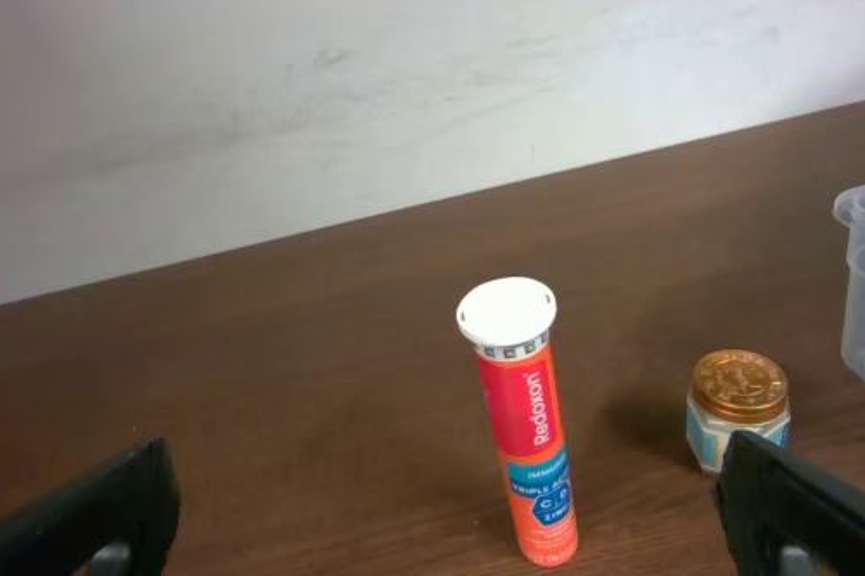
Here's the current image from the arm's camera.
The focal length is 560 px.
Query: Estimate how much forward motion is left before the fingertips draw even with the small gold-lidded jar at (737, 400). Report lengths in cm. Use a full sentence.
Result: Along the gripper's pointing direction, the small gold-lidded jar at (737, 400) lies ahead of the fingertips by 12.0 centimetres.
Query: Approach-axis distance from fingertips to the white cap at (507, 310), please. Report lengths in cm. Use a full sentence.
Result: Looking down the gripper's axis, the fingertips are behind the white cap at (507, 310) by 8.6 centimetres.
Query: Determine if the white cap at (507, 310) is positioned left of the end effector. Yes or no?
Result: no
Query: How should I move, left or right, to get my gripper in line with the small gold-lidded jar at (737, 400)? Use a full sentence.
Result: Horizontally, the small gold-lidded jar at (737, 400) is offset from the gripper to the right.
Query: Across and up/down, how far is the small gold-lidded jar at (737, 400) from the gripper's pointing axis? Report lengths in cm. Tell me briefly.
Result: It's 12.2 centimetres right and 8.5 centimetres down.
